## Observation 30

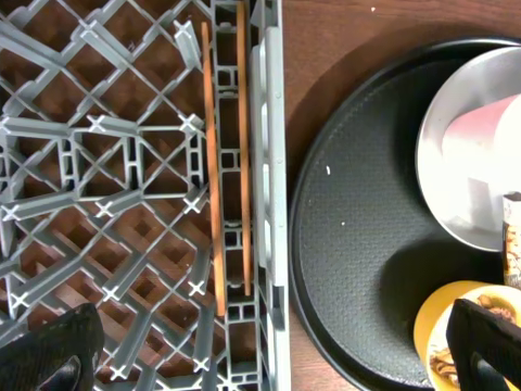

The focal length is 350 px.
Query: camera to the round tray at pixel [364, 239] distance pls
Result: Depth: 33.5 cm.
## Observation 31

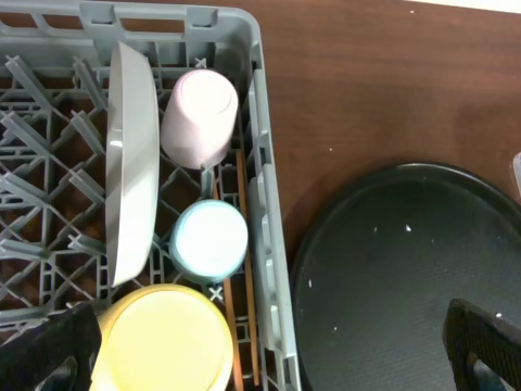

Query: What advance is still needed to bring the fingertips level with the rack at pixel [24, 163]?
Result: About 26.3 cm along the axis.
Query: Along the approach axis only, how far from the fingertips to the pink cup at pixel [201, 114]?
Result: Looks like 23.3 cm.
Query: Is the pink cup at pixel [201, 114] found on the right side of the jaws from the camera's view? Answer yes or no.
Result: No
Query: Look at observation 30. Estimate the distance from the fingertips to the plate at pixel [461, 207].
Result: It measures 30.5 cm.
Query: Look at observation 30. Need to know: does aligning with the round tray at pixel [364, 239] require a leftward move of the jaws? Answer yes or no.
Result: No
